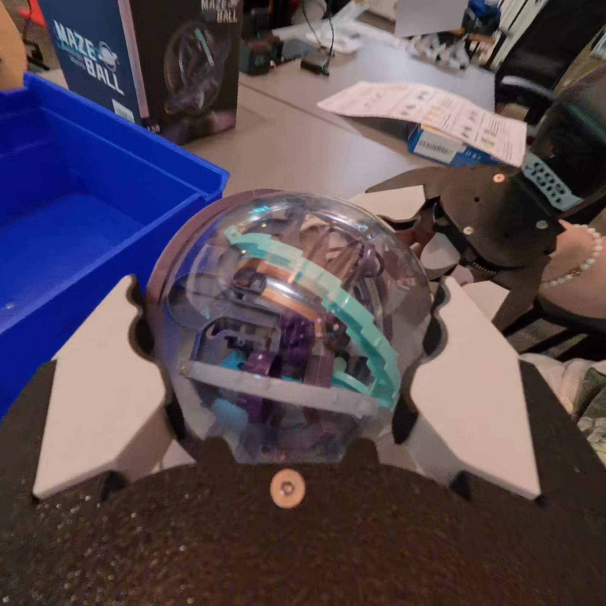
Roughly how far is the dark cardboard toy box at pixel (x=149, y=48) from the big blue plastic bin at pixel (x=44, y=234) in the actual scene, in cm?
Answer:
22.7 cm.
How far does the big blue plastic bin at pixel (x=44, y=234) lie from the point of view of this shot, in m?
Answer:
0.254 m.
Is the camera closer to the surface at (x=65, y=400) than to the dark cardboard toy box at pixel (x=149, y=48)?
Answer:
Yes.
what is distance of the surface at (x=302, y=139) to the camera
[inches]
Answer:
19.5 in.
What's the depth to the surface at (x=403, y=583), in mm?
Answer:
42 mm.
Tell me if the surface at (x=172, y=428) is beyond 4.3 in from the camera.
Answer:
No.
